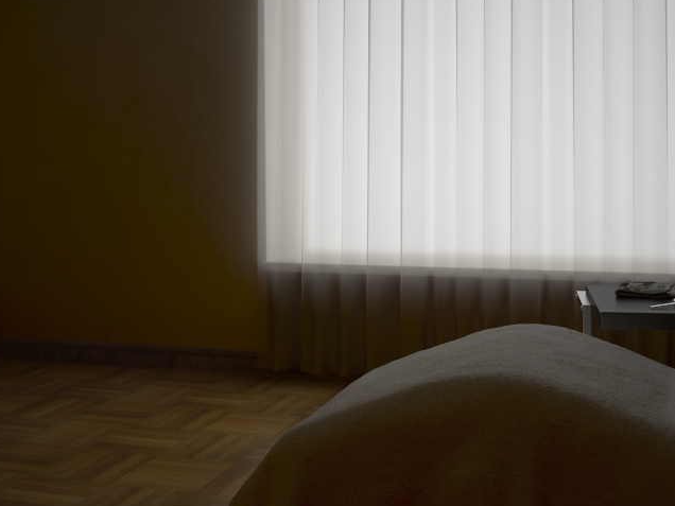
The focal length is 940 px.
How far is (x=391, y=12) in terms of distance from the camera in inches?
142

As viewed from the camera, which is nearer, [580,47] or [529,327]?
[529,327]

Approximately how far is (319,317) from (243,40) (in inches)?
47.4

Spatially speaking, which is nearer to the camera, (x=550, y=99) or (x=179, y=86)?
(x=550, y=99)

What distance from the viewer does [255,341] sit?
4.03 meters

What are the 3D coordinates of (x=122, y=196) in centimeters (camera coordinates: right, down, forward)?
(-95, -25, 418)

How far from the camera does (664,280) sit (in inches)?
131

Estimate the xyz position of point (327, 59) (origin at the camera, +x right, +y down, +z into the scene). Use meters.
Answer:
(-0.04, -0.77, 3.71)

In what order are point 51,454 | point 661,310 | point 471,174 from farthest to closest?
point 471,174
point 51,454
point 661,310

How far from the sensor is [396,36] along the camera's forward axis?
362cm

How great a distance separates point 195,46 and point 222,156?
491 mm

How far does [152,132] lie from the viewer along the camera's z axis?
162 inches

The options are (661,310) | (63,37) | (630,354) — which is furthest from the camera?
(63,37)

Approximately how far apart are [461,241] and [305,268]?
0.66m

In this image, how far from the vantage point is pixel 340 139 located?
12.3 ft

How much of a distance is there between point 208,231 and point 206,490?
5.21ft

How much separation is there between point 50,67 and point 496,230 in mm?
2164

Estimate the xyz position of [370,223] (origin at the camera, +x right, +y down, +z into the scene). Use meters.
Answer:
(0.13, -0.12, 3.68)

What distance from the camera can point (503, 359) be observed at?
187cm

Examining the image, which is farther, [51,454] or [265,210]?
[265,210]

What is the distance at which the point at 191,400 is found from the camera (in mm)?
3631

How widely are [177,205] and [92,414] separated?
1021 millimetres

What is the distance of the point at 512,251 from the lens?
351 centimetres
